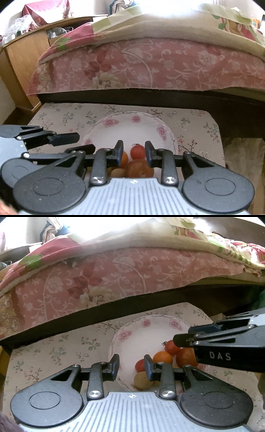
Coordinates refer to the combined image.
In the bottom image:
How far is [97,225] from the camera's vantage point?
0.723ft

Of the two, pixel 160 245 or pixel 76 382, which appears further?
pixel 160 245

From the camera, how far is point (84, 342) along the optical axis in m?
0.266

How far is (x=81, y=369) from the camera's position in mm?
96

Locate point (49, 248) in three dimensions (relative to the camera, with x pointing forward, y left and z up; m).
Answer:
(0.185, 0.185, 0.178)

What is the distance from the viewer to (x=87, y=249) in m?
0.200

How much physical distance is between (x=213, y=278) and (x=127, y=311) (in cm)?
33.6

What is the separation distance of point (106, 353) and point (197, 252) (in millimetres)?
381

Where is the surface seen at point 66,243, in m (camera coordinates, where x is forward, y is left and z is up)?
(0.191, 0.140, 0.182)

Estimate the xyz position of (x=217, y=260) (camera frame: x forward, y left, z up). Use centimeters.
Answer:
(30.9, -29.9, 24.1)

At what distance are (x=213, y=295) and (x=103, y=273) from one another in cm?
40.4

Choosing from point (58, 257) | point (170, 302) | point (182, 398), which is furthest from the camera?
point (170, 302)

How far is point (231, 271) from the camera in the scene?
32.9cm

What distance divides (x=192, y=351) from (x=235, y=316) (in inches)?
3.55

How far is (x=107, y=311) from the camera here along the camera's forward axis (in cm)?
29.4

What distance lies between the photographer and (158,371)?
0.339 ft

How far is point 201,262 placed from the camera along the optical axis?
29.2 cm

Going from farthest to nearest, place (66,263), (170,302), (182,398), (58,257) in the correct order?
(170,302), (66,263), (58,257), (182,398)

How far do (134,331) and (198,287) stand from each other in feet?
0.872

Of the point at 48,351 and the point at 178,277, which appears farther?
the point at 178,277

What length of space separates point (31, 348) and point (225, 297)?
2.428 feet

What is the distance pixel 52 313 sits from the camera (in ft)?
0.805

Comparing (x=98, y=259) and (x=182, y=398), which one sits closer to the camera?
(x=182, y=398)
